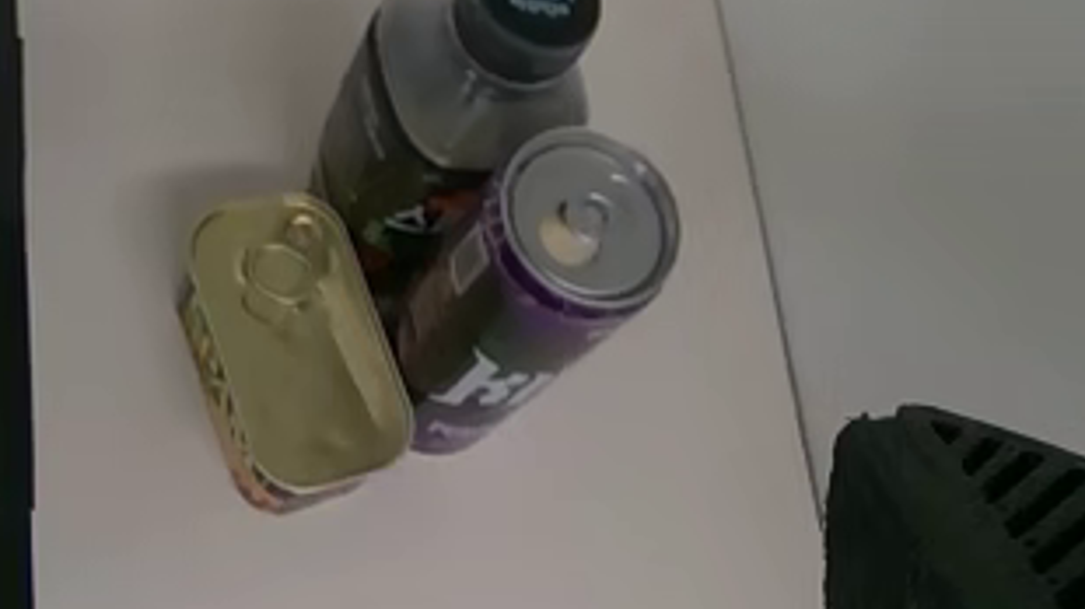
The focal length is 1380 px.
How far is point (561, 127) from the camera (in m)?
0.39
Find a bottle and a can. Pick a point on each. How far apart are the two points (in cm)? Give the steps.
Bottle: pixel (463, 68), depth: about 40.1 cm
Can: pixel (565, 257), depth: about 38.0 cm
Gap across the image: about 6.3 cm
Depth gap = 40.1 - 38.0 = 2.1 cm
Total distance = sqrt(gap across the image^2 + depth gap^2) = sqrt(6.3^2 + 2.1^2) = 6.6 cm
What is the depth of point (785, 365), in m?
0.58
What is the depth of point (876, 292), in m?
0.53
